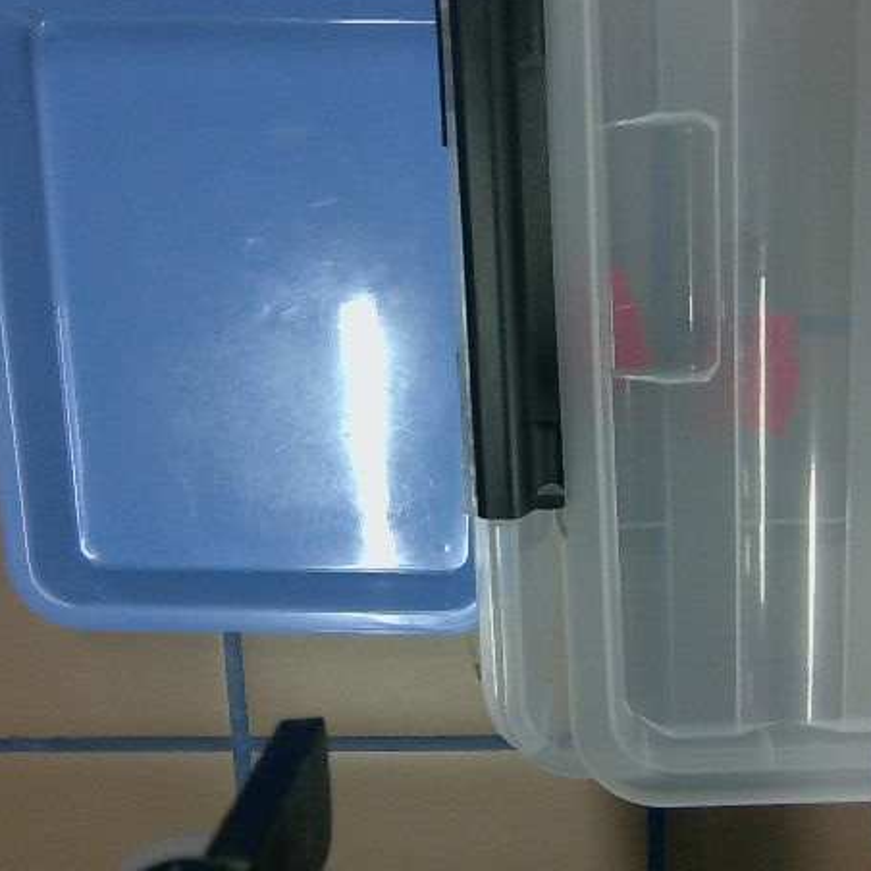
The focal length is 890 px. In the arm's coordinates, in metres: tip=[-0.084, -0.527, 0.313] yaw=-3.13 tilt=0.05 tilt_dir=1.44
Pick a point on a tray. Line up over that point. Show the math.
Tray: pixel (234, 315)
Going straight down, the gripper lands at: (571, 521)
Error right in the image ≈ -0.166 m
Error up in the image ≈ 0.060 m
Image right, in the arm's axes = (cos(yaw), sin(yaw)) = (cos(-3.13), sin(-3.13)) = (-1.000, -0.012)
Image up, in the arm's axes = (-sin(yaw), cos(yaw)) = (0.012, -1.000)
Move = error right × image right + error up × image up = -0.166 × (-1.000, -0.012) + 0.060 × (0.012, -1.000) = (0.167, -0.058) m
Target = tip + move = (-0.084, -0.527) + (0.167, -0.058) = (0.083, -0.585) m
Length of the move = √(0.167² + (-0.058)²) = 0.177 m
Already lined up (within 0.02 m)? 0.177 ≥ 0.02, so no
